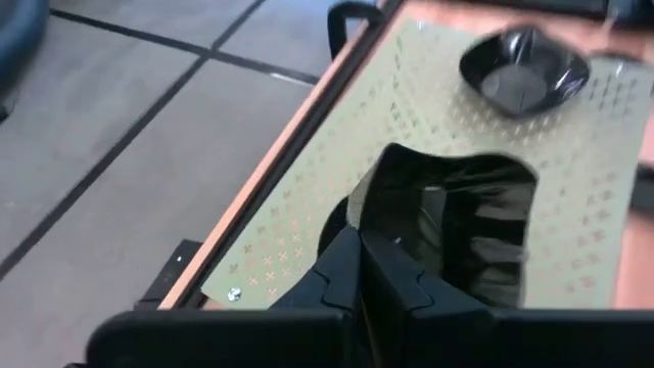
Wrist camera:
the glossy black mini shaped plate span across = 7.6 cm
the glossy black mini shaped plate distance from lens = 25.7 cm
